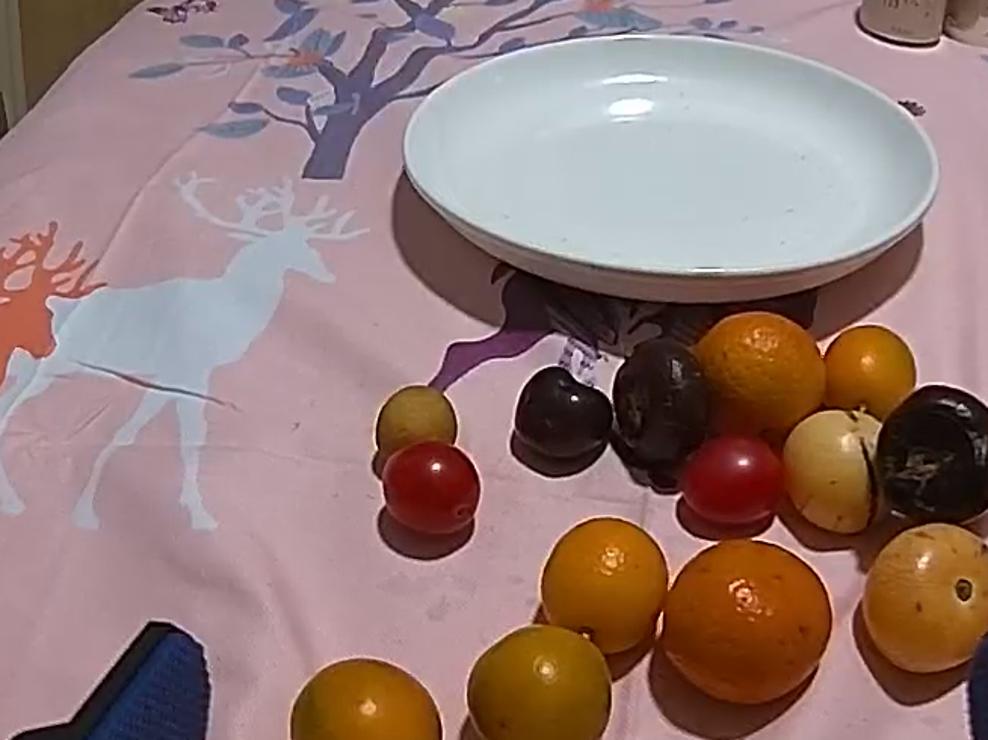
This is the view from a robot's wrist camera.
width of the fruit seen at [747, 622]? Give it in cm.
~4.4 centimeters
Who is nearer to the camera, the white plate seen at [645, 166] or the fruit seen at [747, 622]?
The fruit
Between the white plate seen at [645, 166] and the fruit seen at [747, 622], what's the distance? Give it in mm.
~296 millimeters
